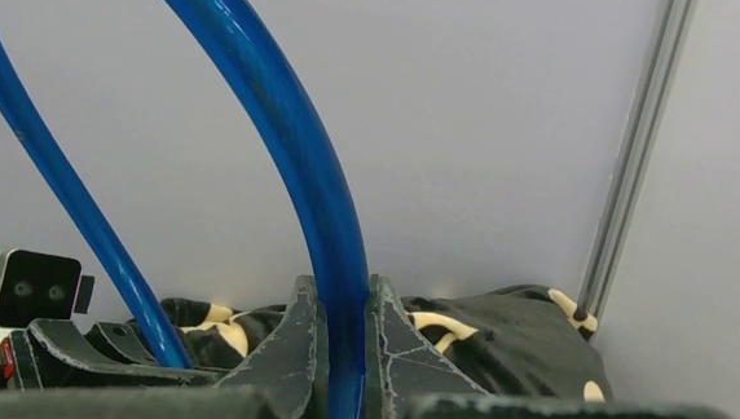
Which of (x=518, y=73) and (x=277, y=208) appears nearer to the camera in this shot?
(x=277, y=208)

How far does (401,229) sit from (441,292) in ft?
0.410

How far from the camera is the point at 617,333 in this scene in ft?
2.811

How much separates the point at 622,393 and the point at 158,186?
728mm

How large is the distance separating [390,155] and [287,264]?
0.180 m

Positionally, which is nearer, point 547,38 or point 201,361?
point 201,361

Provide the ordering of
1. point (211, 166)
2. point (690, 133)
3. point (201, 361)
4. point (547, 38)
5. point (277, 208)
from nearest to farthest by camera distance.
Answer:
point (201, 361), point (211, 166), point (277, 208), point (547, 38), point (690, 133)

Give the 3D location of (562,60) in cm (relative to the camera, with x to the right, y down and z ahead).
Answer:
(24.5, -19.1, 72.4)

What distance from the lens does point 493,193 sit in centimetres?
75.6

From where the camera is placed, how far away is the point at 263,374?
0.270 ft

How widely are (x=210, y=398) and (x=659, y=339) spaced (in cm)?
88.4

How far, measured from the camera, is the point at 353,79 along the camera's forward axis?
0.627m

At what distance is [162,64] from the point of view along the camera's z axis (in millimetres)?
545

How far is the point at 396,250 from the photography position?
728 mm

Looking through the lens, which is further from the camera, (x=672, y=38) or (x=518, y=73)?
(x=672, y=38)

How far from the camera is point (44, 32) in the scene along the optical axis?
1.636 ft

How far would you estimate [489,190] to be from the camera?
753 mm

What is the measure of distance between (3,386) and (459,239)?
23.19 inches

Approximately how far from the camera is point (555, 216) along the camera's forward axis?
32.06 inches

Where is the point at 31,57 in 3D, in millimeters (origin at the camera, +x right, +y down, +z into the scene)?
(-308, -138, 501)

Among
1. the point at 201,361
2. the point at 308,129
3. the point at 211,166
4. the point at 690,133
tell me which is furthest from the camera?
the point at 690,133

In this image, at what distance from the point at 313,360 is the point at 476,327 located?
537mm

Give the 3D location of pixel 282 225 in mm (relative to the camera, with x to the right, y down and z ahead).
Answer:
(-103, 19, 654)
